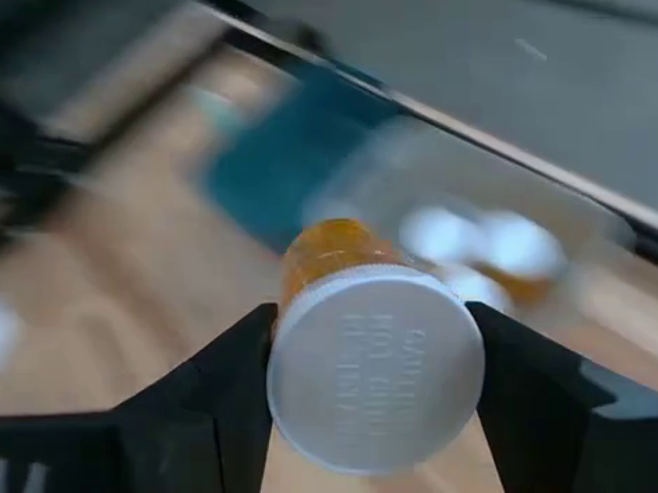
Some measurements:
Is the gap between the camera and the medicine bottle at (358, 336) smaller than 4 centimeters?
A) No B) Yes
A
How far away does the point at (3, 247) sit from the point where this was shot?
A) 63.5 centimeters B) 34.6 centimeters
A
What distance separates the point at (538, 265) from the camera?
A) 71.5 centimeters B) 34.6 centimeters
B
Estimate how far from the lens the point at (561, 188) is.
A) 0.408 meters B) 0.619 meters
A
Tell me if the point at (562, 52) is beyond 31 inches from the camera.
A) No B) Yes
B
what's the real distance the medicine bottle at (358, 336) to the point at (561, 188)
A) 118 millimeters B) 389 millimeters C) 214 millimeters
B
